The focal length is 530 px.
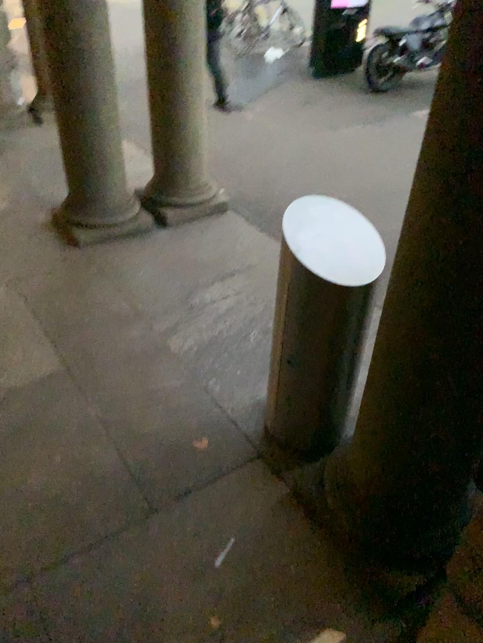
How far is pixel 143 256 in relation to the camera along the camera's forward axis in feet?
12.1

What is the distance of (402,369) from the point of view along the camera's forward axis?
154 centimetres

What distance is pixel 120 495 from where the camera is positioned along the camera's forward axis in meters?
2.13

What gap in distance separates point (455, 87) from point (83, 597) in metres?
1.86

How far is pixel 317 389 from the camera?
6.96 ft

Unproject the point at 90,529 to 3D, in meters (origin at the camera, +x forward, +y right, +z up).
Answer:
(2.00, -0.56, -0.81)

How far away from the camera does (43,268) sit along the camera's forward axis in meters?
3.50

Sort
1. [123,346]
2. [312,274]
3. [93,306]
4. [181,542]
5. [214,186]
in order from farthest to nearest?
[214,186]
[93,306]
[123,346]
[181,542]
[312,274]

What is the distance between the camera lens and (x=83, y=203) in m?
3.79

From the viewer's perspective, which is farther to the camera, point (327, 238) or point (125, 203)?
point (125, 203)

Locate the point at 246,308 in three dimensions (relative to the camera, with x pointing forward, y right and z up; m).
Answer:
(3.22, 0.04, 0.03)

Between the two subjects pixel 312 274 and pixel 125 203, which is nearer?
pixel 312 274

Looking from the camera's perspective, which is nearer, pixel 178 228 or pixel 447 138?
pixel 447 138

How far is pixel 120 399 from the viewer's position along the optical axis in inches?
101

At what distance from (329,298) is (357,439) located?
0.51m

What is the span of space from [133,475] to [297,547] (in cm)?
72

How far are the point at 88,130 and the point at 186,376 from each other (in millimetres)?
1886

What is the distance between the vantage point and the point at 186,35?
3529 millimetres

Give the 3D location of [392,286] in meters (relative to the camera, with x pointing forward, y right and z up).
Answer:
(1.52, 0.43, 0.08)

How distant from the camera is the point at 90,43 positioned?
323 cm

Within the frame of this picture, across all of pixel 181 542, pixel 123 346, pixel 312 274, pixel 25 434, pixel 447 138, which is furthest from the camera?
pixel 123 346

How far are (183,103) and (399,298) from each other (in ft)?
9.38

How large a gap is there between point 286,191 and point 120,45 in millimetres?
1900
